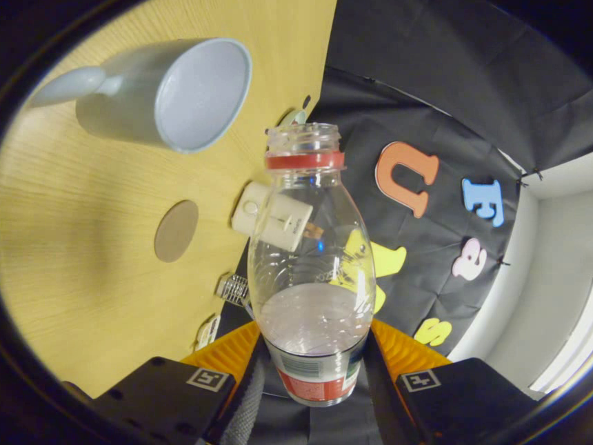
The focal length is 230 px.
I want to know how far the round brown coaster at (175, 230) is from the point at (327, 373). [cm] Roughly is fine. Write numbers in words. Twenty-eight centimetres.
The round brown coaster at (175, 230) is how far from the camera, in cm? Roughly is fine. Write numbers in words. Twenty-nine centimetres.
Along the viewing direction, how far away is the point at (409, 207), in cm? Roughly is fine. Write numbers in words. Eighty-seven centimetres.
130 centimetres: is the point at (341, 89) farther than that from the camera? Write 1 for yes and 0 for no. 0
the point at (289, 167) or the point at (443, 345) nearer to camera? The point at (289, 167).
